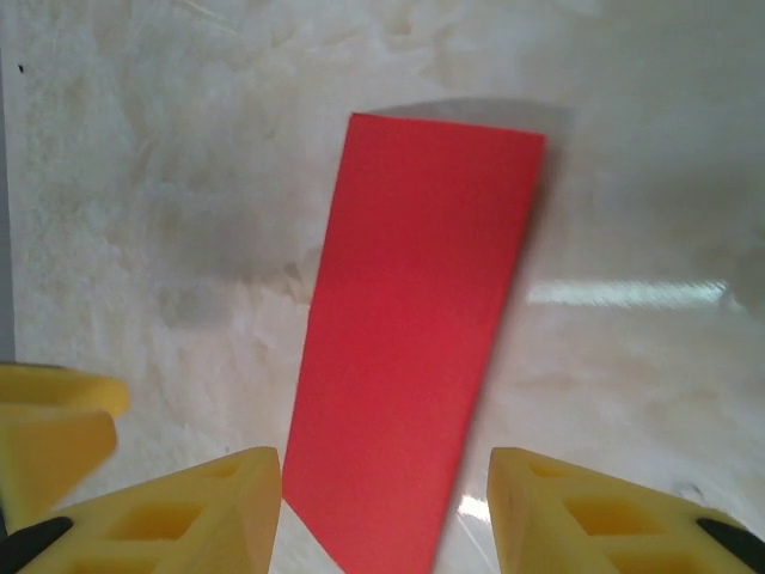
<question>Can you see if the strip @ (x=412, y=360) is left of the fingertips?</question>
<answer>no</answer>
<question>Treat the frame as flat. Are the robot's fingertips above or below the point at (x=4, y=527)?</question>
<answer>above</answer>
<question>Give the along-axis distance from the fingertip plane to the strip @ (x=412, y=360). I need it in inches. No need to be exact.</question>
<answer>approx. 3 in</answer>
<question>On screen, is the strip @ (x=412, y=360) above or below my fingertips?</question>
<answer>above</answer>
